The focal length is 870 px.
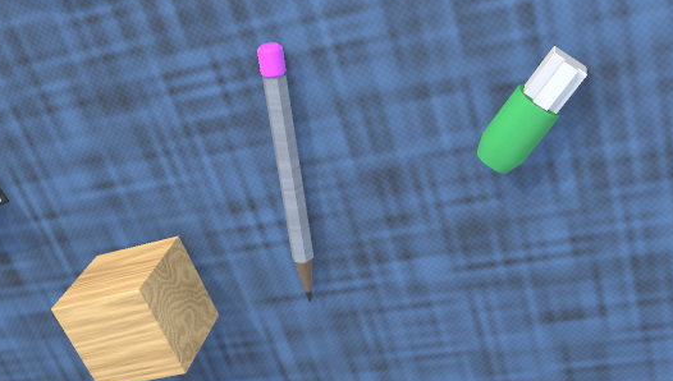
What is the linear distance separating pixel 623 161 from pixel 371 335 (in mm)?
112

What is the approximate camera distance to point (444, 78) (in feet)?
0.88

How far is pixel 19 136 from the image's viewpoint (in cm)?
31.1

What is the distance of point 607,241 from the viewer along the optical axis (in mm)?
280

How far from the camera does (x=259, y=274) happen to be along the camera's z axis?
0.32 m

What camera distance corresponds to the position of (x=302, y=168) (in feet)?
0.96

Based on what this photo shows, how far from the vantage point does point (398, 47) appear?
0.27 meters

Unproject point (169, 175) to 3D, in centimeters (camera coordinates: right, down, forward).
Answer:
(-5.8, -0.5, 30.5)

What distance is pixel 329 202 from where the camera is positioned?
0.30 m

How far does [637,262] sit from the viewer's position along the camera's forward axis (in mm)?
281

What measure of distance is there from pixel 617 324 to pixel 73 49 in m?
0.20

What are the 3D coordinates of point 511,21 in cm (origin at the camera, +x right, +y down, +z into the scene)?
(5.1, -5.0, 25.4)
